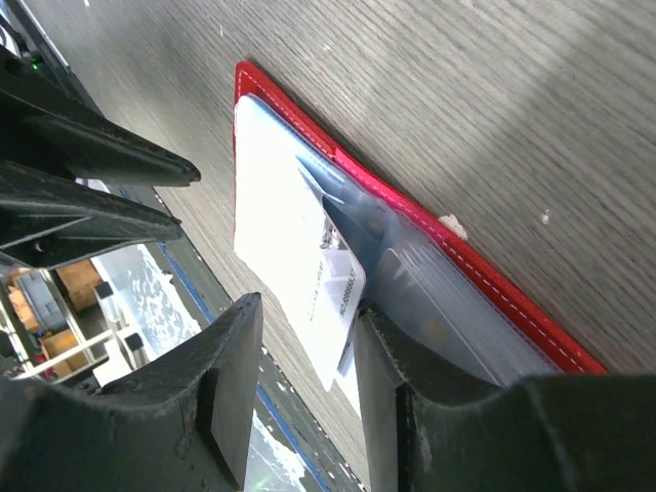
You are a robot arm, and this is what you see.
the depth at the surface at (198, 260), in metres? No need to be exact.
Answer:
Around 0.32 metres.
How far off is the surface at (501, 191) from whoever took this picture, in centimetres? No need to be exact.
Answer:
I'd say 11 centimetres.
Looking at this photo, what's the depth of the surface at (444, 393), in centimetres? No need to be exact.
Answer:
Close to 7 centimetres.
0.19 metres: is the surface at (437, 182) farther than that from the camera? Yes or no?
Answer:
no
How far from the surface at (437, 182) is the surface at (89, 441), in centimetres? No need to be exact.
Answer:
About 10 centimetres apart.
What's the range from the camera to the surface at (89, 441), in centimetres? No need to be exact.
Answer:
About 4 centimetres.
